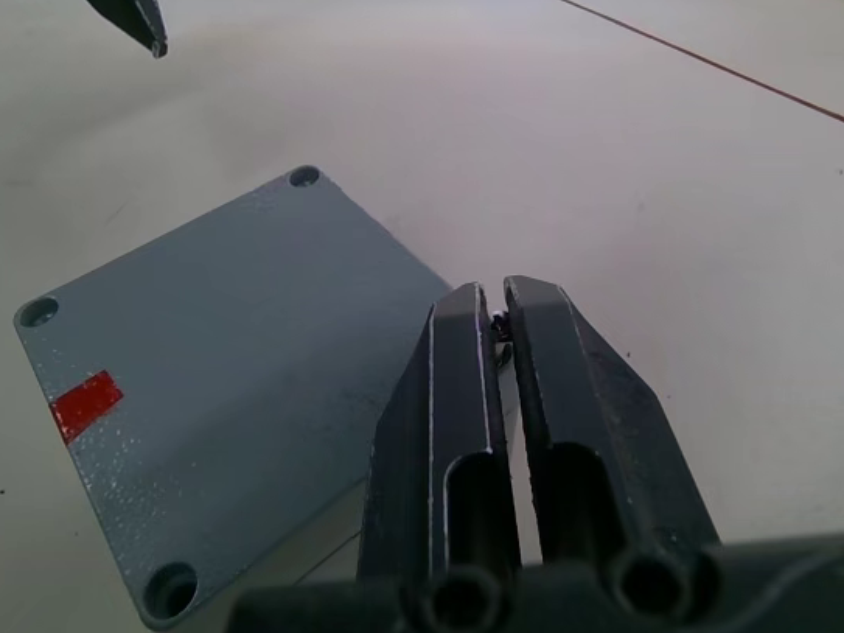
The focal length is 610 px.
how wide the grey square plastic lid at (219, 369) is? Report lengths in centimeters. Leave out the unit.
6.6
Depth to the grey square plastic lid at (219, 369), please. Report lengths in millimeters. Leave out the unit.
103
